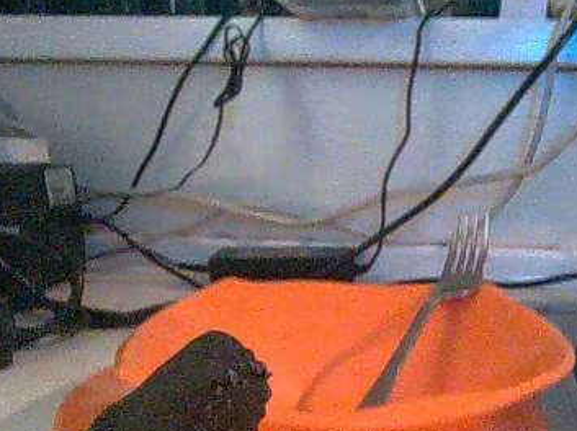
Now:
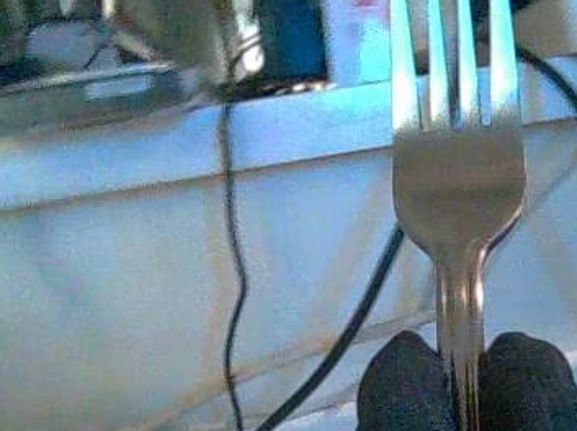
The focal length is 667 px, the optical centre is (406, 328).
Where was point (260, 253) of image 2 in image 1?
[424, 121]
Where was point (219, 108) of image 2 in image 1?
[421, 18]
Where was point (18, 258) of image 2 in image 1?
[283, 93]
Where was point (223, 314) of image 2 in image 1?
[391, 157]
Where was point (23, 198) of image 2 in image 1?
[297, 53]
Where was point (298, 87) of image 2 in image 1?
[475, 18]
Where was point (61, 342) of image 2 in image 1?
[292, 152]
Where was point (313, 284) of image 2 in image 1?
[452, 149]
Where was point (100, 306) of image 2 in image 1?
[321, 134]
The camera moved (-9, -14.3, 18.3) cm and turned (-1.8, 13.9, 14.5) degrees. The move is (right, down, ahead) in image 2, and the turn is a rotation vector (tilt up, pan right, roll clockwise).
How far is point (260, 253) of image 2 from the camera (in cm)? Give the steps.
Match in image 1: (424, 121)
Lens distortion: small
Corrected for the turn = (424, 121) rotated by (1.8, -13.9, -14.5) degrees = (203, 114)
Shift in y = 114 - 253 = -139 px
Pixels from centre = 114 - 328 = -214 px
Depth = (focal length * move down - pixels from centre * move ahead) / shift = (667 * (-14.3) - (-214) * 18.3) / (-139) = (-9538.1 - (-3916.2)) / (-139) = -5621.9 / (-139) = 40.4 cm
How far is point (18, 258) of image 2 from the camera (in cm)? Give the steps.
Match in image 1: (283, 93)
Lens distortion: small
Corrected for the turn = (283, 93) rotated by (1.8, -13.9, -14.5) degrees = (37, 111)
Shift in y = 111 - 258 = -147 px
Pixels from centre = 111 - 328 = -217 px
Depth = (focal length * move down - pixels from centre * move ahead) / shift = (667 * (-14.3) - (-217) * 18.3) / (-147) = (-9538.1 - (-3971.1)) / (-147) = -5567 / (-147) = 37.9 cm
